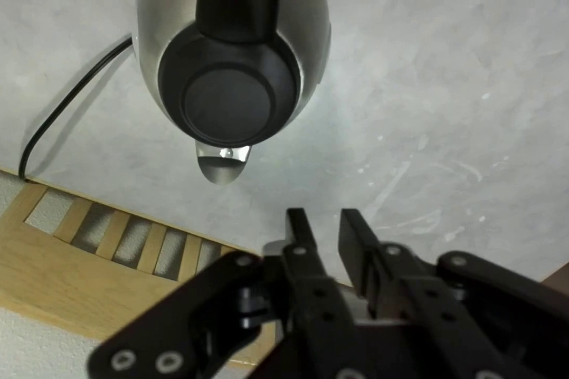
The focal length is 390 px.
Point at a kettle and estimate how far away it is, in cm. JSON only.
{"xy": [231, 53], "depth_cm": 20.8}
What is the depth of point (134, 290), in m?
0.566
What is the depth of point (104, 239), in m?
0.585
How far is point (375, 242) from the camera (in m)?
0.137
